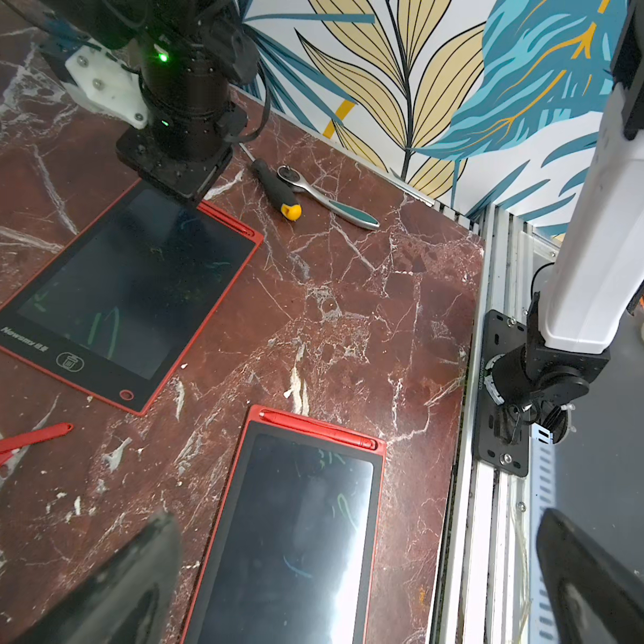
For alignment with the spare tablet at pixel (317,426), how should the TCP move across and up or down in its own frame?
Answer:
4.0 cm left / 16.3 cm down.
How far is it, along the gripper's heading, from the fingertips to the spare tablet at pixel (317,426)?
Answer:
21.4 cm.
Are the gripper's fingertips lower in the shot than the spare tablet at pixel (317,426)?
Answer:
Yes.
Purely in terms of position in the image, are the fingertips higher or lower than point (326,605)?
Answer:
Higher.
